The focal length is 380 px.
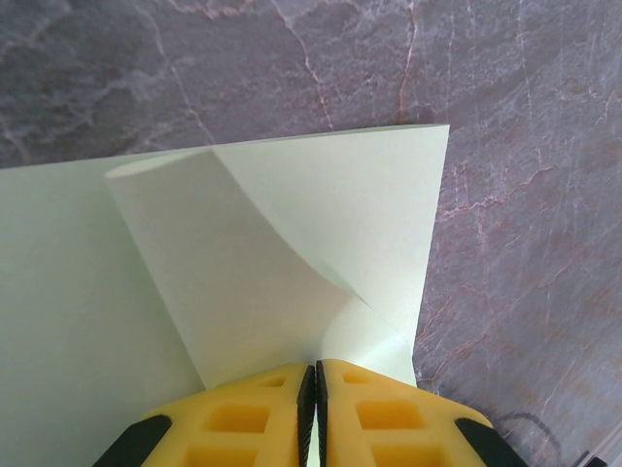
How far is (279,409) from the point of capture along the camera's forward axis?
0.067 m

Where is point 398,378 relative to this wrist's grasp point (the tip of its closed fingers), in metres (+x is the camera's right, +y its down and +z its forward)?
(0.027, 0.009, 0.021)

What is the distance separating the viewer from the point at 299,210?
74 mm

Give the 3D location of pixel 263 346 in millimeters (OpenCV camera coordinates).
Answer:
(-9, 24, 80)

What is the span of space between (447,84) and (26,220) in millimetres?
86

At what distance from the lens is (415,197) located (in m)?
0.092

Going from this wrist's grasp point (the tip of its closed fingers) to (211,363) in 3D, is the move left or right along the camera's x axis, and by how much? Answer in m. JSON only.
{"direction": "left", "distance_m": 0.020}

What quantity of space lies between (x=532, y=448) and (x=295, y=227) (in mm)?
248

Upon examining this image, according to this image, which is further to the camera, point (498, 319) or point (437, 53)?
point (498, 319)

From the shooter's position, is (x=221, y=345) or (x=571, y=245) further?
(x=571, y=245)

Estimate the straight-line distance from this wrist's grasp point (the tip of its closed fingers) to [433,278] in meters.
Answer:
0.045

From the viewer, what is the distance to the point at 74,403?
0.204ft

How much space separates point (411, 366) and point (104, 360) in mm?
88

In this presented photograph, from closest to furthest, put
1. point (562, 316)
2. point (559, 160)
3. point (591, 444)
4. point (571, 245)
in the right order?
point (559, 160) → point (571, 245) → point (562, 316) → point (591, 444)

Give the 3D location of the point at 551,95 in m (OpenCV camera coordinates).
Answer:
(0.074, -0.042, 0.115)

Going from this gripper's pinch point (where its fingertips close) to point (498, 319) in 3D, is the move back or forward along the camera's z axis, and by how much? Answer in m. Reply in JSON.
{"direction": "forward", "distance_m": 0.051}

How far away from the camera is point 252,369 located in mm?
80

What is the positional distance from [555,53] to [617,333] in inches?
9.49

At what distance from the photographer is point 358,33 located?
2.76 inches

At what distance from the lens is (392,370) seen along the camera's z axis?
11.1 cm

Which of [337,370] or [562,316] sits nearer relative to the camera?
[337,370]

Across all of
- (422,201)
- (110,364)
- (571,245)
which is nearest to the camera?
(110,364)

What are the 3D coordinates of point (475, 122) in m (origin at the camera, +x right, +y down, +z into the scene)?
(0.044, -0.029, 0.098)

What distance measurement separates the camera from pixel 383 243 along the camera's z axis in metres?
0.090

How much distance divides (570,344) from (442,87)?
7.49 inches

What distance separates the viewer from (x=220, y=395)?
0.233 ft
